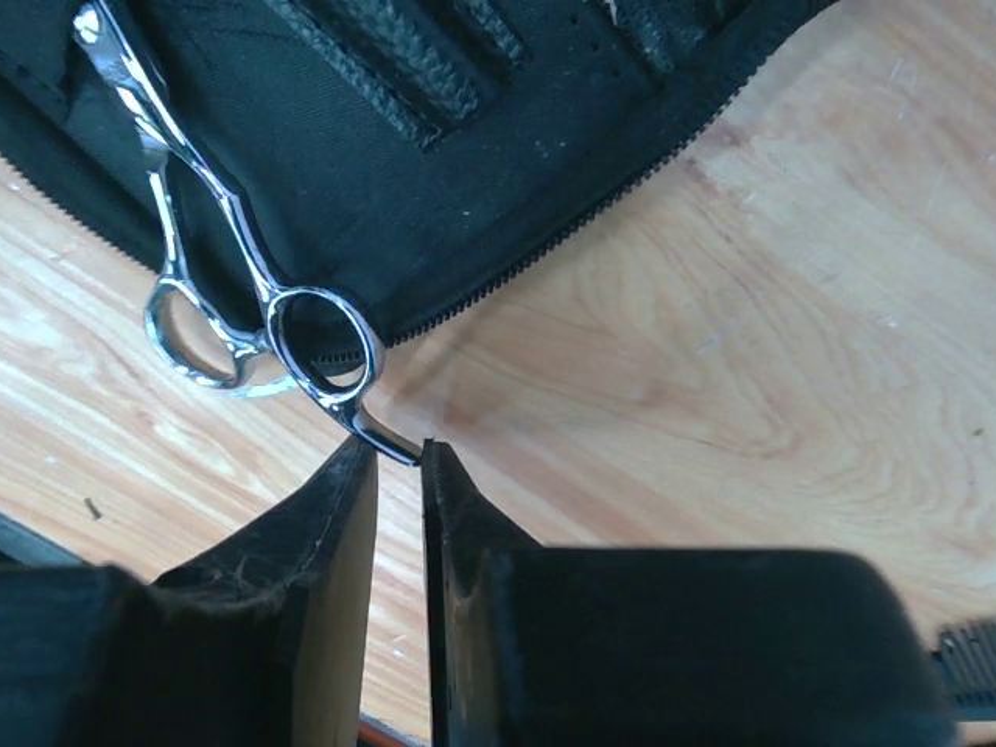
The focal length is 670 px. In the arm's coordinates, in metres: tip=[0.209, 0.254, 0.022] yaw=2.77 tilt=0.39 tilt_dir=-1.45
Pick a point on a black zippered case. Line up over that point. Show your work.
Black zippered case: at (428, 131)
Spot straight below the gripper: (407, 424)
Gap right in the image ~ 0.009 m
Gap up in the image ~ 0.069 m
Image right, in the arm's axes = (cos(yaw), sin(yaw)) = (cos(2.77), sin(2.77)) = (-0.932, 0.363)
Image up, in the arm's axes = (-sin(yaw), cos(yaw)) = (-0.363, -0.932)
Move = gap right * image right + gap up * image up = 0.009 * (-0.932, 0.363) + 0.069 * (-0.363, -0.932) = (-0.033, -0.061) m
New position = tip + move = (0.209, 0.254) + (-0.033, -0.061) = (0.176, 0.193) m
Length of the move = sqrt((-0.033)**2 + (-0.061)**2) = 0.069 m
Lined up already (within 0.02 m)? 0.069 >= 0.02, so no
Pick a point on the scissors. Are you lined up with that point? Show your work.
Scissors: at (108, 38)
Spot straight below the gripper: (407, 424)
Gap right in the image ~ -0.047 m
Gap up in the image ~ 0.083 m
Image right, in the arm's axes = (cos(yaw), sin(yaw)) = (cos(2.77), sin(2.77)) = (-0.932, 0.363)
Image up, in the arm's axes = (-sin(yaw), cos(yaw)) = (-0.363, -0.932)
Move = gap right * image right + gap up * image up = -0.047 * (-0.932, 0.363) + 0.083 * (-0.363, -0.932) = (0.014, -0.094) m
New position = tip + move = (0.209, 0.254) + (0.014, -0.094) = (0.223, 0.160) m
Length of the move = sqrt(0.014**2 + (-0.094)**2) = 0.095 m
Lined up (within 0.02 m)? 0.095 >= 0.02, so no
